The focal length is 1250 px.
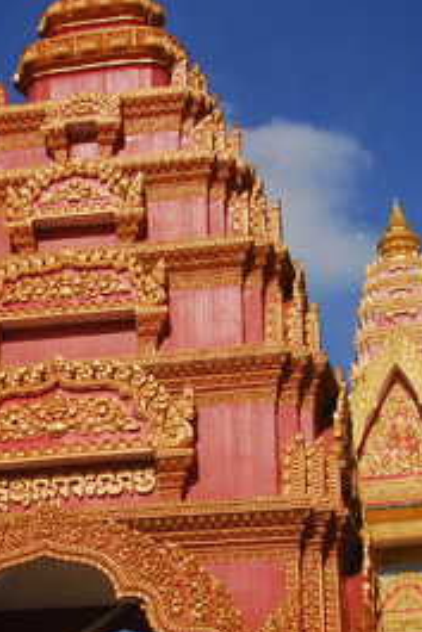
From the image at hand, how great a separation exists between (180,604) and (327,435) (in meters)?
1.69

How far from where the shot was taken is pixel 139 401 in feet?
31.2

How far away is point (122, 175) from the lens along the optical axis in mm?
11062

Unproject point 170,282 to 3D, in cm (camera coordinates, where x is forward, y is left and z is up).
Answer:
(1037, 34, 27)

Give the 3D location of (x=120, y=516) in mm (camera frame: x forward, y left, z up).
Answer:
(8954, 653, -1445)

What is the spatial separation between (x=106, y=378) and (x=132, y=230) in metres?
1.57

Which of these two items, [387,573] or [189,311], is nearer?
[189,311]

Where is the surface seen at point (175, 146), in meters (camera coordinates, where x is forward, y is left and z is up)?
(11.44, 0.33, 1.50)

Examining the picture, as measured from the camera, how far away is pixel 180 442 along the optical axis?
9220 mm

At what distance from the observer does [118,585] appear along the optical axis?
8.65 m

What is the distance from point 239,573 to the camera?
8728 mm

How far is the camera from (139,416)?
9478mm

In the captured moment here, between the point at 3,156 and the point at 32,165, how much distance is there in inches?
15.4

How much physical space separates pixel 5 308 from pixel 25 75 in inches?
130

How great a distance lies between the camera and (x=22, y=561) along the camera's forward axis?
348 inches

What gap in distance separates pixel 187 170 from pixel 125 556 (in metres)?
3.73

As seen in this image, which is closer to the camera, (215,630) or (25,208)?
(215,630)

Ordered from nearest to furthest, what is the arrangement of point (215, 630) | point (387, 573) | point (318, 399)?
point (215, 630)
point (318, 399)
point (387, 573)

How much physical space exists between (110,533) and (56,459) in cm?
80

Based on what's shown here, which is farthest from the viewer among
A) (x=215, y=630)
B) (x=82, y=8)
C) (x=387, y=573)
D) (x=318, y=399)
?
(x=387, y=573)

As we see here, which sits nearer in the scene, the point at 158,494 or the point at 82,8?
the point at 158,494

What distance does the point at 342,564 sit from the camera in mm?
9191

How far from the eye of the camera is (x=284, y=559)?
28.6 ft
